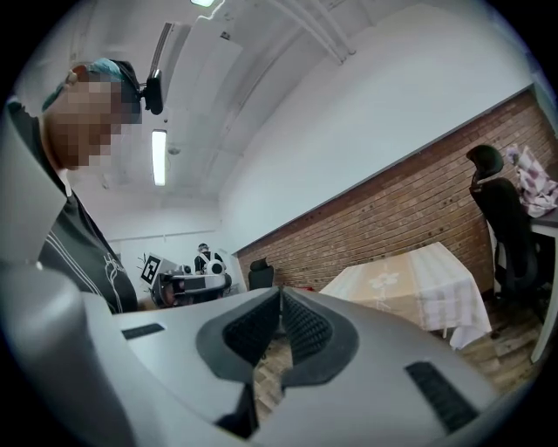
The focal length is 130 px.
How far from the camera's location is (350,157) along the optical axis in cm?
104.9

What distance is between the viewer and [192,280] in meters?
0.194

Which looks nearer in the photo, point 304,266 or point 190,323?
point 190,323

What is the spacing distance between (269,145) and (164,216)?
2.940 metres

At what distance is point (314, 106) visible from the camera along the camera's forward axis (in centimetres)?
122.4

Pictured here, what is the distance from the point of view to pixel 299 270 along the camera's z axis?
1771 millimetres

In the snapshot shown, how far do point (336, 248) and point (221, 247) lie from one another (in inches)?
110.41

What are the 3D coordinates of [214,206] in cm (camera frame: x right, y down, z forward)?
(-182.3, -48.9, 342.2)

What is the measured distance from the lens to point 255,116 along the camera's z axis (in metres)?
1.774

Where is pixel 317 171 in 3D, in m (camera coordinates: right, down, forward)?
(0.399, -0.558, 1.311)

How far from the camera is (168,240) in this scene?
2.489 meters

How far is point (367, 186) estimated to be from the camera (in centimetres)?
109.1

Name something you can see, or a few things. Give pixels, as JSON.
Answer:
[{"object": "tablecloth", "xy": [410, 285]}]

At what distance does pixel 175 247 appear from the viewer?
2.539m

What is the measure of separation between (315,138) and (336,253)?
4.273 feet

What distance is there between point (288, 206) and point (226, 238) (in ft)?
7.467

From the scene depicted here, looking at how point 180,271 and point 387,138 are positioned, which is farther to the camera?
point 387,138

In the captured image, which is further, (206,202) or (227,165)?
(206,202)
